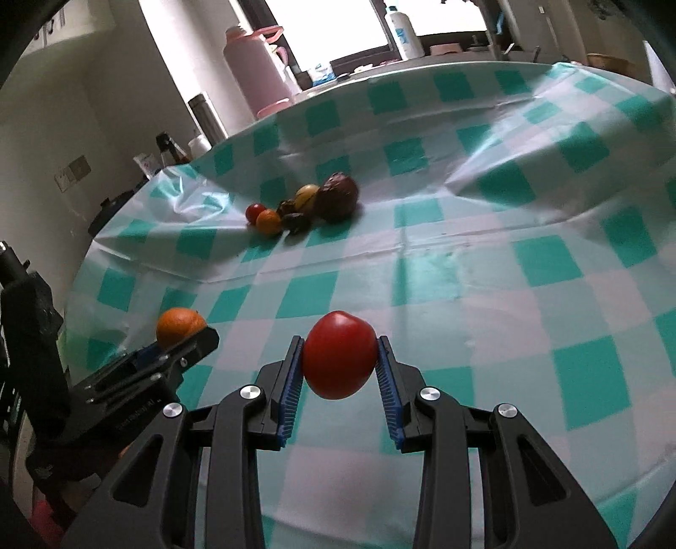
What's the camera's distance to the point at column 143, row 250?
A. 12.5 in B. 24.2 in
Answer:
A
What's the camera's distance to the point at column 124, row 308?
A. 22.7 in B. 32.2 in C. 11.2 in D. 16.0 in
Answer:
C
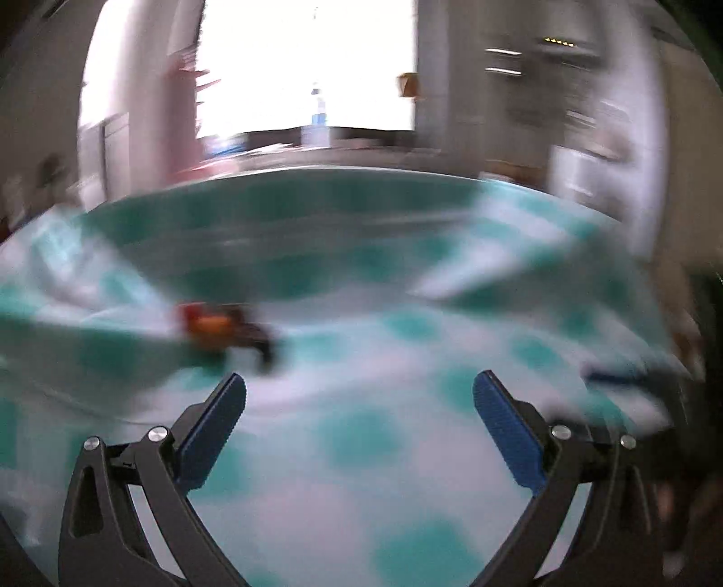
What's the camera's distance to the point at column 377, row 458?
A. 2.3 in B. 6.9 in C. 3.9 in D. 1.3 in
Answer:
B
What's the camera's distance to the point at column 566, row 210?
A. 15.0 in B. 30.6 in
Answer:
A
